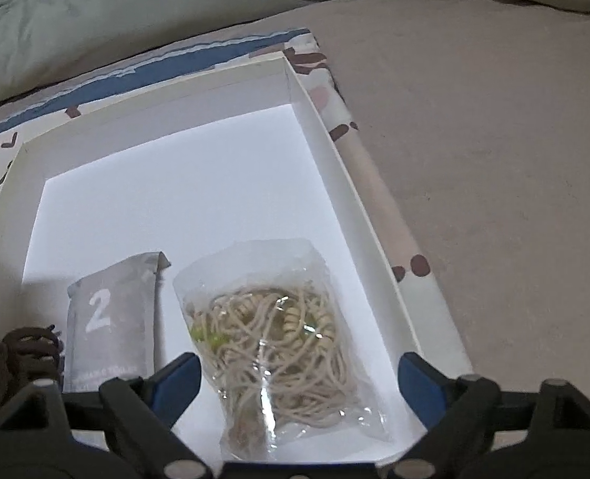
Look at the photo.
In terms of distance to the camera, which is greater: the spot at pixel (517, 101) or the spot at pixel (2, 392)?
That would be the spot at pixel (517, 101).
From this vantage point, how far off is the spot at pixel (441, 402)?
Roughly 9 centimetres from the viewpoint.
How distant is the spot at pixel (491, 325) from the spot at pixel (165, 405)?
That's roughly 20 centimetres.
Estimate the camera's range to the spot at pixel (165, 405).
Its depth is about 10 centimetres.
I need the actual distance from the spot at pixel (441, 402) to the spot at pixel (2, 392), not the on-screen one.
About 22 centimetres apart.
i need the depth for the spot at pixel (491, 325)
The camera is 22 centimetres from the spot at pixel (491, 325).
